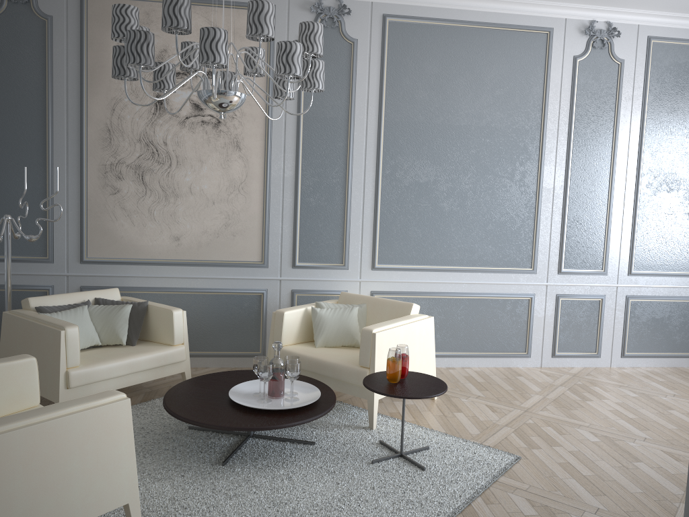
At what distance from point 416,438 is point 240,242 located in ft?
6.23

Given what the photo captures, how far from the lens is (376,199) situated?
4.38m

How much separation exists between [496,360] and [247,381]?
7.14 ft

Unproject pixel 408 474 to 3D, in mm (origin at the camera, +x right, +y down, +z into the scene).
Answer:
(295, 1052, 2767)

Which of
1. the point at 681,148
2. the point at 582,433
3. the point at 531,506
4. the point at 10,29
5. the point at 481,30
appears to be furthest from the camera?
the point at 681,148

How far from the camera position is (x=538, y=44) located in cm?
444

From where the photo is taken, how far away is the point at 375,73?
4295 mm

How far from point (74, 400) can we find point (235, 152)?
2.48m

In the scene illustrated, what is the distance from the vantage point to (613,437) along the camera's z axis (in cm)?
333

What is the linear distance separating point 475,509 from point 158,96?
3.24m

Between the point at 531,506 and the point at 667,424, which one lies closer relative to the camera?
the point at 531,506

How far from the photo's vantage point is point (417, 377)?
301 centimetres

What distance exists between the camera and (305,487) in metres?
2.61

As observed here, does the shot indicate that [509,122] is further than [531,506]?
Yes

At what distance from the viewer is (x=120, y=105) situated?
4078mm

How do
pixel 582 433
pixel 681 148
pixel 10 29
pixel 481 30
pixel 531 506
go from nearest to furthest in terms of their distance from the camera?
pixel 531 506 < pixel 582 433 < pixel 10 29 < pixel 481 30 < pixel 681 148

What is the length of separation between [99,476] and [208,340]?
2.29 m

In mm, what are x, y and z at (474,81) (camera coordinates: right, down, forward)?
(954, -1230, 4397)

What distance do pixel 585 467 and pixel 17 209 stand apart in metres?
3.83

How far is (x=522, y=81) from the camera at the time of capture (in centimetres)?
445

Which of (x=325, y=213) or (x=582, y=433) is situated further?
(x=325, y=213)

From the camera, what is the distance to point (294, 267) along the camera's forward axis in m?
4.34

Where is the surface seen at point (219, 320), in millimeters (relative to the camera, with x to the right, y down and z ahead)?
(-907, 525, 4312)
